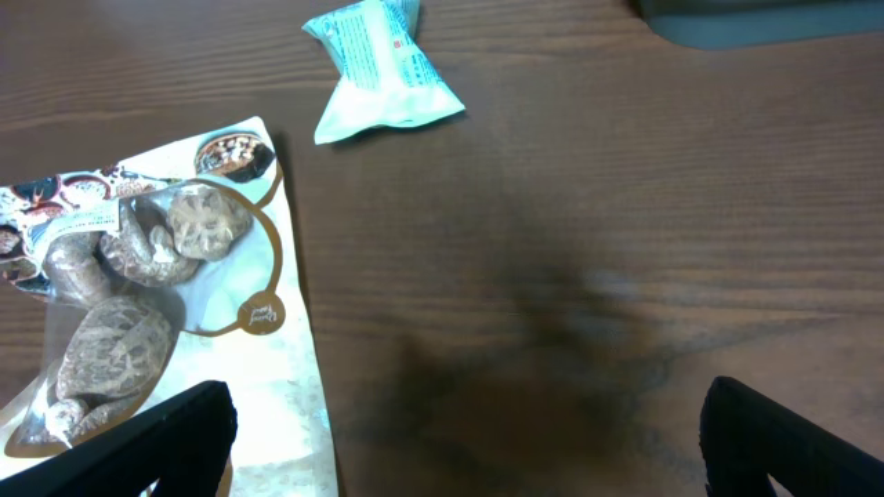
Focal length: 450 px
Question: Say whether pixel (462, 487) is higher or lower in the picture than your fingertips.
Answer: lower

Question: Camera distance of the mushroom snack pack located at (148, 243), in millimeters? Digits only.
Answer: 221

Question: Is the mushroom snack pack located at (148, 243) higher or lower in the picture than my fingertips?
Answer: higher

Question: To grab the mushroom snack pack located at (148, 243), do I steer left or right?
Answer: left

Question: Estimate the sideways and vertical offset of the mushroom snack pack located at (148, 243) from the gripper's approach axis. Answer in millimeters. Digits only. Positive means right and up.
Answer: (-147, -23)

